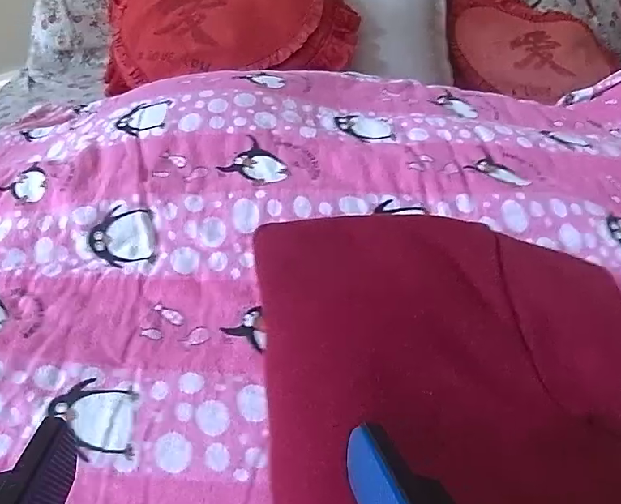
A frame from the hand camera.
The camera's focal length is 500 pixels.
How much is the distance from the white pillow at pixel column 404, row 15 to the dark red garment at pixel column 460, row 396?
80.2 cm
How far from the camera would you say the white pillow at pixel column 404, row 15 is?
82.4 cm
Give the range difference of the spot at column 524, row 148 relative to the spot at column 357, row 394.
21.4 cm
I'm trying to figure out if the dark red garment at pixel column 460, row 396 or the pink penguin blanket at pixel column 55, row 283 is closer to the camera. Which?
the dark red garment
What's the range from the camera to the spot at column 117, row 365?
27.1 cm
Which sits further from the lens, the spot at column 398, row 486 or the spot at column 293, row 7?
the spot at column 293, row 7
